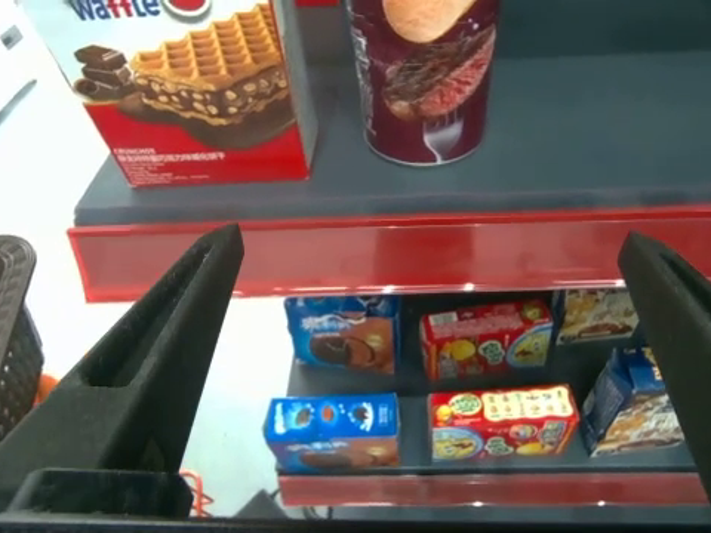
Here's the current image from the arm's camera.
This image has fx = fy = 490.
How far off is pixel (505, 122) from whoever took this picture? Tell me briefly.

About 0.261 metres from the camera.

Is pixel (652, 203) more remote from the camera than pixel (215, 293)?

yes

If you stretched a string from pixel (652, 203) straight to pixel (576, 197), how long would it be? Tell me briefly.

About 0.036 metres.

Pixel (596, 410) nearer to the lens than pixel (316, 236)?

no

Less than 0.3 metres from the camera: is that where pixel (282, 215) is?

yes

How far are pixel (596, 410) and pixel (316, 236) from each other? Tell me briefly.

Best guess: 0.385 metres.

